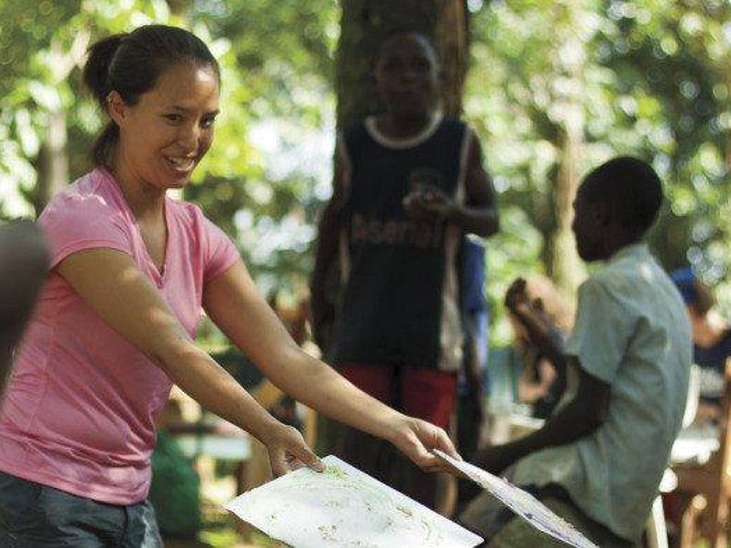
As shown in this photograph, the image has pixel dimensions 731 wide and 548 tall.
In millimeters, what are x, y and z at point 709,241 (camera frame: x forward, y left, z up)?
(17264, -5165, 482)

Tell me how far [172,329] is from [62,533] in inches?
17.9

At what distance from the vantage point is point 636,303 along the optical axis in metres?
3.44

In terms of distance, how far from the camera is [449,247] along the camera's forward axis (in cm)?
434

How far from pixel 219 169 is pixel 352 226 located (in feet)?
16.7

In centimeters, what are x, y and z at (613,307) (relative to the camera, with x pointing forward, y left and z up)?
(342, -74, -10)

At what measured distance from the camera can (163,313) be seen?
2.24 meters

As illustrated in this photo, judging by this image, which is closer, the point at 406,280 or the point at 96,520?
the point at 96,520

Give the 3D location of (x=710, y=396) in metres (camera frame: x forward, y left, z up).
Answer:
(7.03, -2.11, -0.75)

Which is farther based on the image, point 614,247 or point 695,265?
point 695,265

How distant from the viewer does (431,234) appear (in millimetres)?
4312

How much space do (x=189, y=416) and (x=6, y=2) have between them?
3.29 meters

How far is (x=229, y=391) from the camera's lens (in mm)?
2224

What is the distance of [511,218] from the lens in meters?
16.3

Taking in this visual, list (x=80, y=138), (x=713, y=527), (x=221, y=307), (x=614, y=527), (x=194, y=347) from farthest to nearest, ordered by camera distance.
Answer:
(x=80, y=138), (x=713, y=527), (x=614, y=527), (x=221, y=307), (x=194, y=347)

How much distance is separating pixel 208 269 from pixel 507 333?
48.0 ft

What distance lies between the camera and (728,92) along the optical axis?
16.4 meters

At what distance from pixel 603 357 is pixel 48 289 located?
1.73 meters

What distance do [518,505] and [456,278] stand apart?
2.28m

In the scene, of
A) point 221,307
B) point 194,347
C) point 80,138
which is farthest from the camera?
point 80,138

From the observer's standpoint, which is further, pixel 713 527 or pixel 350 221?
pixel 713 527

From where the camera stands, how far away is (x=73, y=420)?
227 centimetres

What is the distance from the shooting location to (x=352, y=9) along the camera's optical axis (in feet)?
17.6
